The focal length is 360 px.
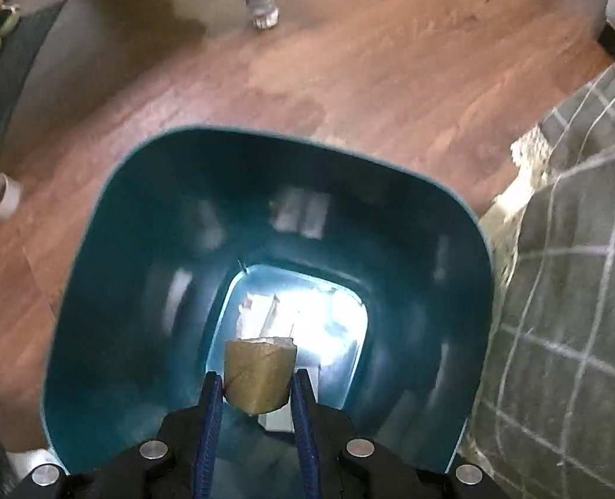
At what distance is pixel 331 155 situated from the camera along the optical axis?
7.68 inches

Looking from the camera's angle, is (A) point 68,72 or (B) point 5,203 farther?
(A) point 68,72

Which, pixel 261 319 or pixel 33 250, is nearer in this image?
pixel 261 319

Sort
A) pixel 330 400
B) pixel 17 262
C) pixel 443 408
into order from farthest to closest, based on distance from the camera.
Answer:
1. pixel 17 262
2. pixel 330 400
3. pixel 443 408

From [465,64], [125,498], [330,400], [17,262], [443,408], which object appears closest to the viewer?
[125,498]

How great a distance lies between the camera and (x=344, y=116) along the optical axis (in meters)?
0.52

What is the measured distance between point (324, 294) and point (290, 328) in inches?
2.31

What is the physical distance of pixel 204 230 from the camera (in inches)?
13.44

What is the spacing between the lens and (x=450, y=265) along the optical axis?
21.6 cm

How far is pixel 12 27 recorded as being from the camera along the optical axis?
620mm

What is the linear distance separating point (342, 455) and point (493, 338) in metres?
0.11

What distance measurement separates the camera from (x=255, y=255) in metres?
0.44

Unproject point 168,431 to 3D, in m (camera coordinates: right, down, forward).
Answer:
(-0.035, 0.047, 0.080)

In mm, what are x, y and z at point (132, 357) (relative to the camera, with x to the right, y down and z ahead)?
(-142, 87, 260)

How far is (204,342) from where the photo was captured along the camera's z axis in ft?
1.37

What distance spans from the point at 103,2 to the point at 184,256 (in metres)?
0.77

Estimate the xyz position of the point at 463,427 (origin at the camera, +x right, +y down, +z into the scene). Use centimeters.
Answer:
(8.0, 8.4, 15.0)

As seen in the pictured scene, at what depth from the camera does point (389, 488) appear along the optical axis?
6.2cm

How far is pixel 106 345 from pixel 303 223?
19.6 centimetres

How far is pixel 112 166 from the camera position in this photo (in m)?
0.51

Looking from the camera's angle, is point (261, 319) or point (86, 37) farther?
point (86, 37)

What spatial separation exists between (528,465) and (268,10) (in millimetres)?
684

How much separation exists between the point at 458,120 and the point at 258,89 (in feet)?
1.06
